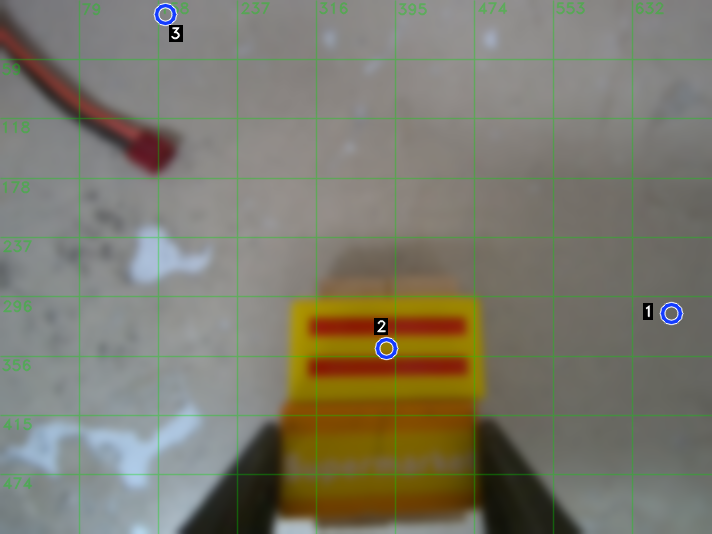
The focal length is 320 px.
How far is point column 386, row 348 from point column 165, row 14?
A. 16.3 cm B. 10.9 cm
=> A. 16.3 cm
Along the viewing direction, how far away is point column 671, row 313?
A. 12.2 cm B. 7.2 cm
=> A. 12.2 cm
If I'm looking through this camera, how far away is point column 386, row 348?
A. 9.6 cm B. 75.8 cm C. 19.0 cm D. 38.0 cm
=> A. 9.6 cm
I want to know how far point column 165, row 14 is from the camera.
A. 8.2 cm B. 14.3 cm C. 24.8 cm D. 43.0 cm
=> B. 14.3 cm
